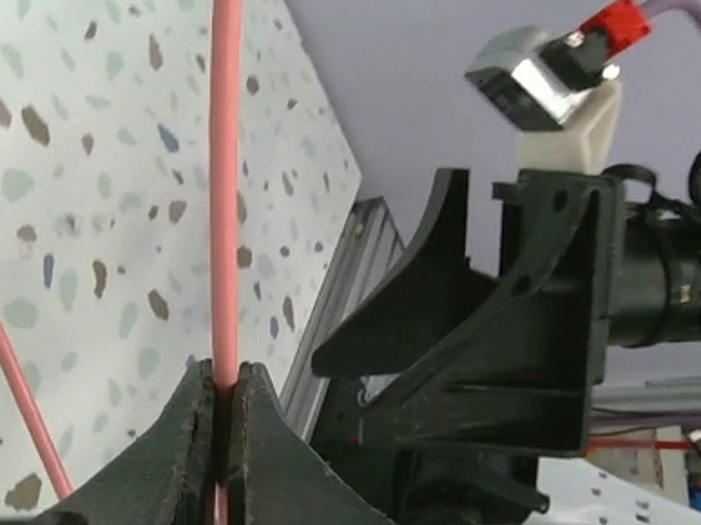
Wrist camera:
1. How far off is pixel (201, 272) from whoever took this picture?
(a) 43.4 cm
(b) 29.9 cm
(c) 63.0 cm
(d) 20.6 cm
a
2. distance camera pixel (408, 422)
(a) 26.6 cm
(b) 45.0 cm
a
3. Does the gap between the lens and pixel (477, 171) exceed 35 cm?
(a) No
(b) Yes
b
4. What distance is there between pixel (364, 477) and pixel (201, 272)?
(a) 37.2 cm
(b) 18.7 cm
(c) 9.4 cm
b
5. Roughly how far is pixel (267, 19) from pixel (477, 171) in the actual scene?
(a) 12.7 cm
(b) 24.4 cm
b
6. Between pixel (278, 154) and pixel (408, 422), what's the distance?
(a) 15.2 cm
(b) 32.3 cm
b
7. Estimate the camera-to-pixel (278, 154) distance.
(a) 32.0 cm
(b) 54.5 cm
b
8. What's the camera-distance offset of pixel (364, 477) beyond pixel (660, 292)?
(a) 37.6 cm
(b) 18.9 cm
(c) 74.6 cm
b
